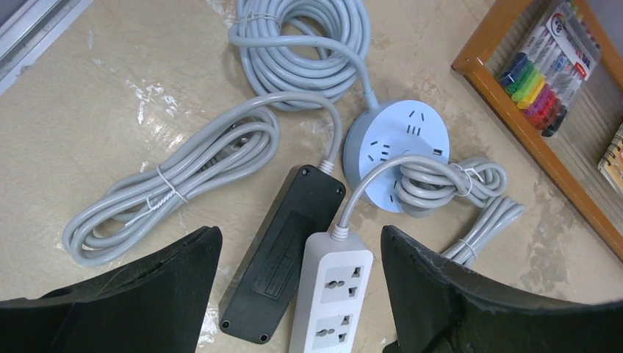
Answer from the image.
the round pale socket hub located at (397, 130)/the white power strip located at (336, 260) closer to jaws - The white power strip
